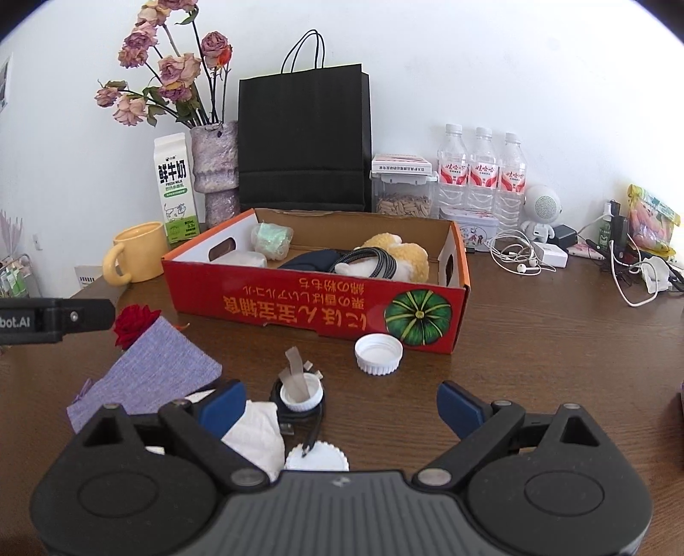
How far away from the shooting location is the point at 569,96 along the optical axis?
1.411ft

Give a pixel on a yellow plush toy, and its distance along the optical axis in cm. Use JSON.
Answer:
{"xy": [404, 254], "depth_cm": 35.5}

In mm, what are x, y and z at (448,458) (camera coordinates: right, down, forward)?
(23, 33, 62)

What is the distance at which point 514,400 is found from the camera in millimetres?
232

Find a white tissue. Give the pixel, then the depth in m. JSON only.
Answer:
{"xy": [256, 436], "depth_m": 0.190}

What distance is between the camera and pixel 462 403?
0.345 ft

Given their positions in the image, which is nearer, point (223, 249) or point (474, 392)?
point (474, 392)

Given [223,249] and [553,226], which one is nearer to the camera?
[223,249]

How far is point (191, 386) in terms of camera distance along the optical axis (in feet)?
0.753

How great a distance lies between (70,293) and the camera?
3.564 ft

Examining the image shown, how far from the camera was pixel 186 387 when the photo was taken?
0.228m

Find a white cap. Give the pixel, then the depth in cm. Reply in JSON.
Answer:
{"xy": [378, 348], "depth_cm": 27.5}

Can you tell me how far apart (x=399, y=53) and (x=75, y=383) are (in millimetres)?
757

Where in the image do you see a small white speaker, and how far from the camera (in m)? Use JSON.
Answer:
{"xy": [541, 209], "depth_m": 0.521}

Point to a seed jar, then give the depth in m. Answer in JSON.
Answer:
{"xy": [402, 192], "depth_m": 0.529}

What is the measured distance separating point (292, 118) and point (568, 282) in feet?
1.848

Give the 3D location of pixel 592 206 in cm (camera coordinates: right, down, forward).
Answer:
(57.0, -23.2, 53.2)

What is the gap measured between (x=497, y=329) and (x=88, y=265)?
4.496 feet

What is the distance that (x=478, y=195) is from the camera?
0.557 m

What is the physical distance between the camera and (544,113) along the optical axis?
0.470 metres

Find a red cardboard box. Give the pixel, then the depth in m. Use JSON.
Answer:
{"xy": [316, 308], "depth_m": 0.297}

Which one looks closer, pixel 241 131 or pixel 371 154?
pixel 241 131

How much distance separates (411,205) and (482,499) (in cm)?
54.3
